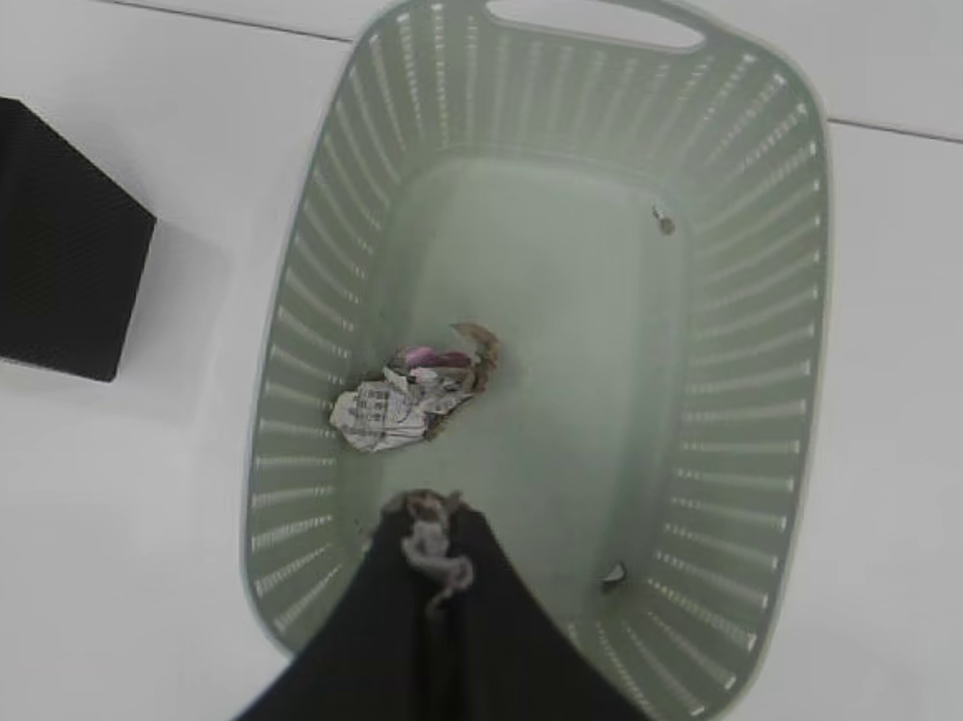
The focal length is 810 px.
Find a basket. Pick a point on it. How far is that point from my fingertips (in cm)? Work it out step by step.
Where the fingertips would meet: at (428, 536), depth ≈ 12.1 cm
Basket: at (730, 415), depth ≈ 27.8 cm
Ahead = object depth - fingertip depth = 27.8 - 12.1 = 15.7 cm
Right of the fingertips ≈ 10.1 cm
Down from the fingertips ≈ -0.9 cm
Straight-line distance = √(ahead² + right² + down²) = √(15.7² + 10.1² + (-0.9)²) = 18.7 cm
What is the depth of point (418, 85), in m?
0.284
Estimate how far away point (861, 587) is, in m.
0.312
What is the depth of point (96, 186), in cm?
27.8
